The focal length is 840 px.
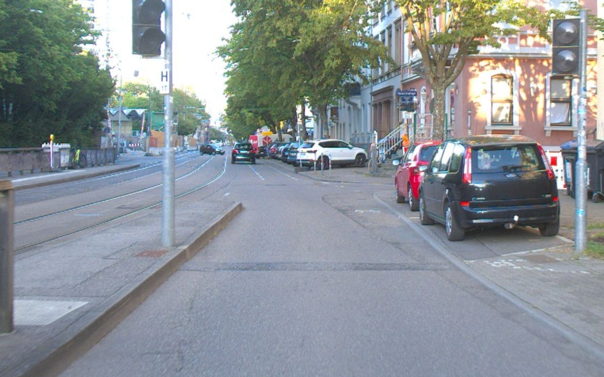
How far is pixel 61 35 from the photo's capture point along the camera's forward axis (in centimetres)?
5824

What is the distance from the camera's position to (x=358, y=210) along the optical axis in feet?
63.8

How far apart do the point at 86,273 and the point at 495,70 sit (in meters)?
28.0

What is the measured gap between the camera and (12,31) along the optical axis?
5292 cm

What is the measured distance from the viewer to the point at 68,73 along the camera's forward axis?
58.4 meters

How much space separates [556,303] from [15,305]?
4.79m

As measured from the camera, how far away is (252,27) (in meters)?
49.2

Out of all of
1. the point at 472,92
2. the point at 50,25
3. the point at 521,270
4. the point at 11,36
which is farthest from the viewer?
the point at 50,25

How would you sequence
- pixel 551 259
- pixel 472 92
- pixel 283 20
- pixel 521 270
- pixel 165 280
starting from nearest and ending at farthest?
pixel 165 280
pixel 521 270
pixel 551 259
pixel 472 92
pixel 283 20

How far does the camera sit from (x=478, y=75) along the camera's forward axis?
3435 cm

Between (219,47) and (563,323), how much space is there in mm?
57456

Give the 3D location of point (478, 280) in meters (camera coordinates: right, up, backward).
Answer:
(2.01, -1.00, -9.58)

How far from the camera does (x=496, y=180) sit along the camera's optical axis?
12716 mm

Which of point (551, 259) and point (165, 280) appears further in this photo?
point (551, 259)

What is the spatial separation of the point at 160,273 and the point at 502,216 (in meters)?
5.72

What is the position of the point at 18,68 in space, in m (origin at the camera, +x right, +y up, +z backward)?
(-18.19, 7.42, -55.25)

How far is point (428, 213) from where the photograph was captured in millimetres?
15660

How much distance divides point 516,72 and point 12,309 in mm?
30733

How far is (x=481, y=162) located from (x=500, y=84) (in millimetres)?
22580

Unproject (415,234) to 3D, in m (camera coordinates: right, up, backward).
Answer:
(1.94, -0.75, -14.47)

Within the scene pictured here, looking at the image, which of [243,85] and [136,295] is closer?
[136,295]

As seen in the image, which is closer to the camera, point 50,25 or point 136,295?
point 136,295

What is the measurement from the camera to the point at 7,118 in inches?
2489
